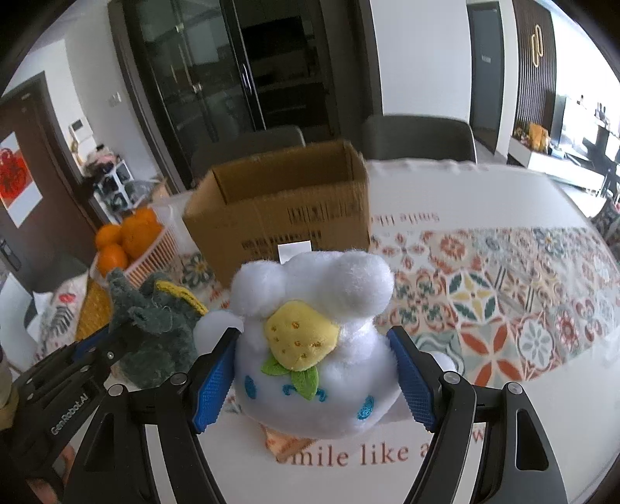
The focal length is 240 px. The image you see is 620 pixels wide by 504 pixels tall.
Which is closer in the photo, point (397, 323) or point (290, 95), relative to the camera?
point (397, 323)

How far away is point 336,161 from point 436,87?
1.249m

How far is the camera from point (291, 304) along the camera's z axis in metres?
0.083

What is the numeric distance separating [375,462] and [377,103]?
148.6 cm

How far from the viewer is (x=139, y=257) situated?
1.190ft

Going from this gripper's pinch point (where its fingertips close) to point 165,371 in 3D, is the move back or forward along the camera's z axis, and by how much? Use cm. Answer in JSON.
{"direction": "forward", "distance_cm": 2.3}

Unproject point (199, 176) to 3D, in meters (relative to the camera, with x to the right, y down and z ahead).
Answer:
(-0.358, -0.283, 0.651)

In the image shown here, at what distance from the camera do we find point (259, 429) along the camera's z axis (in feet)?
0.748

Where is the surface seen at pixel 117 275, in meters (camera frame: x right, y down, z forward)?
(-0.138, 0.006, 0.126)

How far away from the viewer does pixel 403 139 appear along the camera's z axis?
58.8 cm

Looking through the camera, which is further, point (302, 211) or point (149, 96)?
point (149, 96)

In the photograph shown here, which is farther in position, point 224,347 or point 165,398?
point 224,347

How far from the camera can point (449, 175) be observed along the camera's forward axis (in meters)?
0.506

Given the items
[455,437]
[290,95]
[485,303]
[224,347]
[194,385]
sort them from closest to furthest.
[455,437] → [194,385] → [224,347] → [485,303] → [290,95]

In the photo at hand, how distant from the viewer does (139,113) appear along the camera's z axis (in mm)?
1038

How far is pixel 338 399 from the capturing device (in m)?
0.082

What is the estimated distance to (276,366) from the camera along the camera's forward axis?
3.34 inches

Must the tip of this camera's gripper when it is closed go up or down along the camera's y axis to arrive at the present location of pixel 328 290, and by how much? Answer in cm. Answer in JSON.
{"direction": "up", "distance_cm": 2.8}

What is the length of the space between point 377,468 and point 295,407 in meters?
0.200

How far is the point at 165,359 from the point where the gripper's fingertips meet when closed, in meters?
0.128

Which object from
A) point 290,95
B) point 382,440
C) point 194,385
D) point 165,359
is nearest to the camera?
point 194,385

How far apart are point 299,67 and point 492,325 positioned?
11.691 ft

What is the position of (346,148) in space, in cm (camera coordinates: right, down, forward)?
(5.0, -18.3, 33.5)

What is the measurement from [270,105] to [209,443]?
3431 millimetres

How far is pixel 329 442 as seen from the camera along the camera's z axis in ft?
0.686

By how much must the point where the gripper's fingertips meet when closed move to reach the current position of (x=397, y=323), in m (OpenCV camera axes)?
(0.108, 0.038, 0.163)

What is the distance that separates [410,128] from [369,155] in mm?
159
